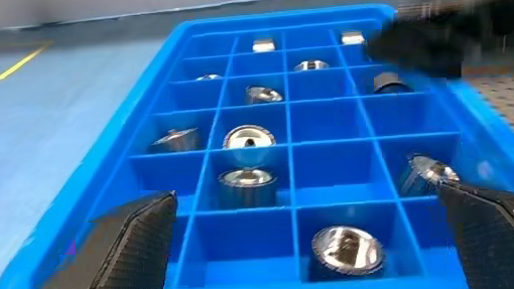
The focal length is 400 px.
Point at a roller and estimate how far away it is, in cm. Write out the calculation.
Location: (346, 248)
Edge pixels: (312, 251), (383, 251)
Apparent span = 383 - 312 = 71 px
Real span: about 3.4 cm
Depth = focal length * real span / apparent span = 400 * 3.4 / 71 = 19.2 cm
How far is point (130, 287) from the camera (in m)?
0.073
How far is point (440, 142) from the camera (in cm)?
23.7
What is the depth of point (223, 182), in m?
0.243
